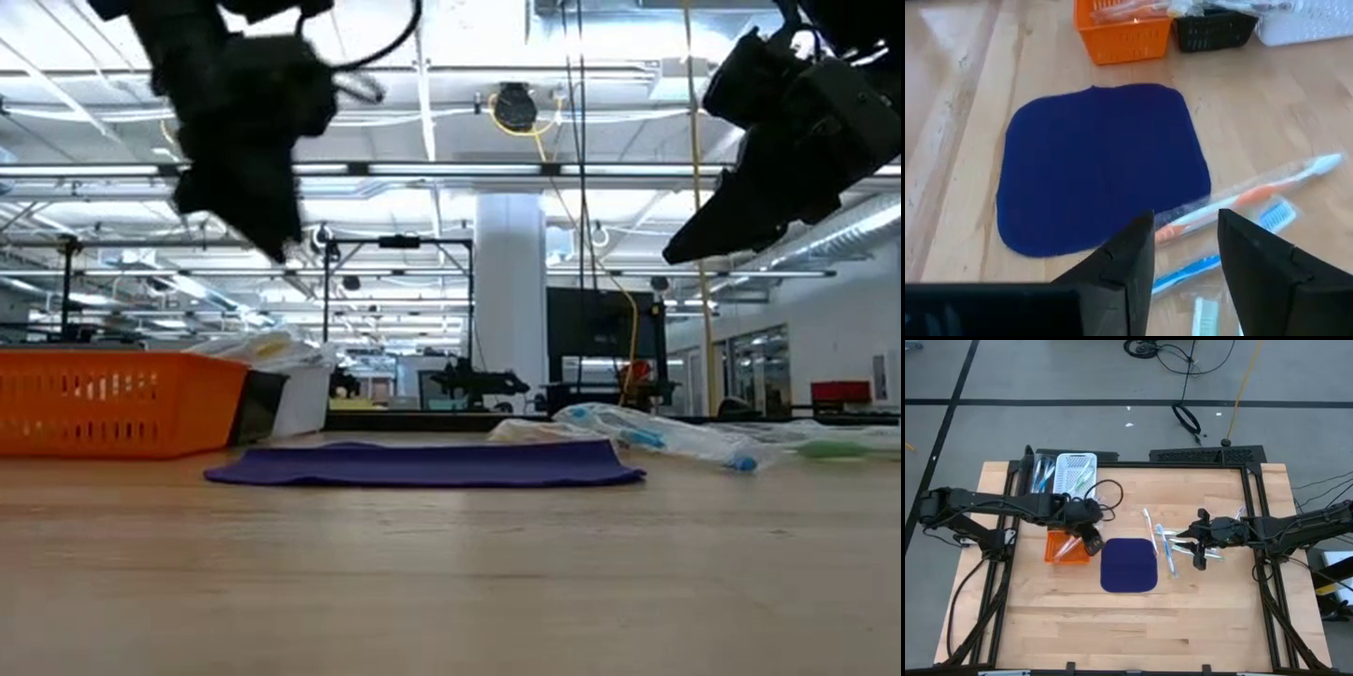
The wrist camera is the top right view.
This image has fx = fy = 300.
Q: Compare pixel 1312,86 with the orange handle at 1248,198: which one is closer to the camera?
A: The orange handle at 1248,198.
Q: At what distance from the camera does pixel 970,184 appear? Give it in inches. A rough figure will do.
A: 11 in.
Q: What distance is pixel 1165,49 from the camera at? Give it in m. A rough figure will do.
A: 0.39 m.
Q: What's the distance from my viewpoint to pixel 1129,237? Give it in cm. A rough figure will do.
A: 8 cm.
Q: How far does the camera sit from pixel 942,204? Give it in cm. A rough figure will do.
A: 28 cm.
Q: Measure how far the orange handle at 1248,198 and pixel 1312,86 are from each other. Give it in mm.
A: 176 mm.
